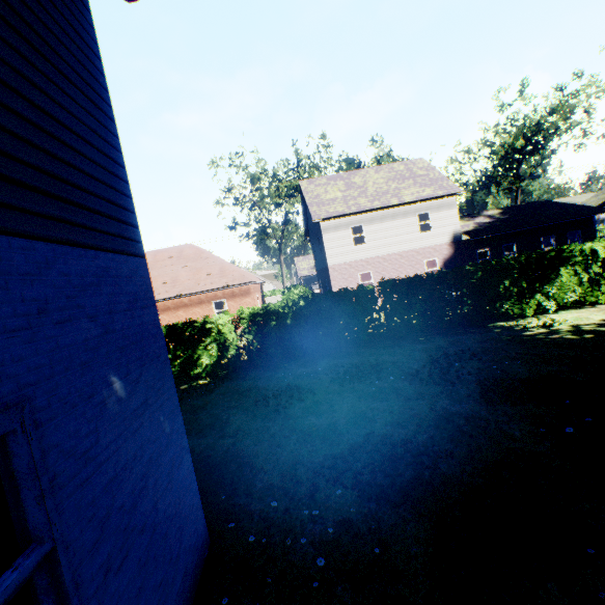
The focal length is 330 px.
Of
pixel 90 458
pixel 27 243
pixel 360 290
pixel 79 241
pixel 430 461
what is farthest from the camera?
pixel 360 290

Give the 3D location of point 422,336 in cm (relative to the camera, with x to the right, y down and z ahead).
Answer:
(444, 126, 1235)

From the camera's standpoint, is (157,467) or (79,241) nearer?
(79,241)

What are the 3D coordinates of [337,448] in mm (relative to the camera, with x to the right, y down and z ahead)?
(600, 2483, 5649)

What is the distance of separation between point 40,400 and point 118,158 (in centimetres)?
275

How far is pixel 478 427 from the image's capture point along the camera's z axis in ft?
18.1

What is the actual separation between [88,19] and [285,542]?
615 centimetres

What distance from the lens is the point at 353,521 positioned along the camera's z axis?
13.0ft

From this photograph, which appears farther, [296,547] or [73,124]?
[296,547]

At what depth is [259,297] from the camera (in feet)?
96.1

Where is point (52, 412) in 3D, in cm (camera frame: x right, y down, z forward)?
(-150, 66, 195)

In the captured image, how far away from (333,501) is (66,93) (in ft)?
17.2

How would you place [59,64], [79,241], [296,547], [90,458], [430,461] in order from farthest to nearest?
[430,461], [296,547], [59,64], [79,241], [90,458]

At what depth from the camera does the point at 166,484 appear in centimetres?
320

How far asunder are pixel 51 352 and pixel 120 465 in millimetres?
1078

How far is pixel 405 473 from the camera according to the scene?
4672 millimetres

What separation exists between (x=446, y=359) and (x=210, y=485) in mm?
6885

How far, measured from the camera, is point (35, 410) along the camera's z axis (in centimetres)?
183

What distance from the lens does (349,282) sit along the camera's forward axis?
2484cm

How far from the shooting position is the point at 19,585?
62.4 inches

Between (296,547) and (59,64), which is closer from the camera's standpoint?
(59,64)

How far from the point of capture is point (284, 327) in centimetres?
1210

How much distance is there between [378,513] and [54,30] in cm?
585
